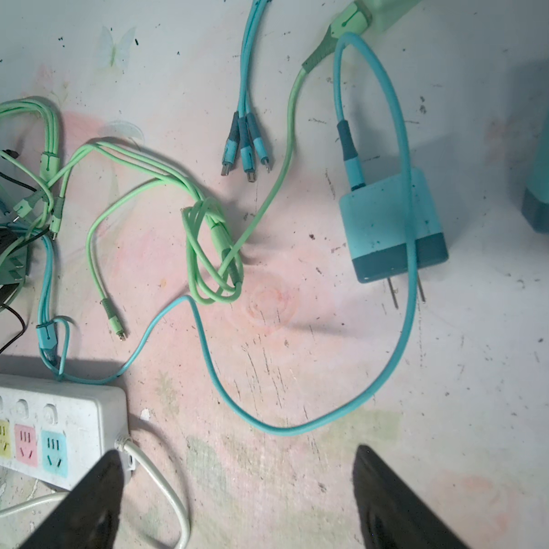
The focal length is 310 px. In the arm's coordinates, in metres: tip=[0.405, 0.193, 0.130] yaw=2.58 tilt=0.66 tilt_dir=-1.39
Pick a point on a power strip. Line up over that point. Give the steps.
Power strip: at (44, 427)
Spot straight below the gripper: (315, 372)
Error right in the image ≈ -0.231 m
Error up in the image ≈ -0.066 m
Image right, in the arm's axes = (cos(yaw), sin(yaw)) = (cos(2.58), sin(2.58)) = (-0.846, 0.533)
Image up, in the arm's axes = (-sin(yaw), cos(yaw)) = (-0.533, -0.846)
Move = error right × image right + error up × image up = -0.231 × (-0.846, 0.533) + (-0.066) × (-0.533, -0.846) = (0.231, -0.067) m
Goal = tip + move = (0.405, 0.193) + (0.231, -0.067) = (0.636, 0.126) m
Length of the move = √(0.231² + (-0.067)²) = 0.241 m
Already lined up (within 0.02 m)? 0.241 ≥ 0.02, so no
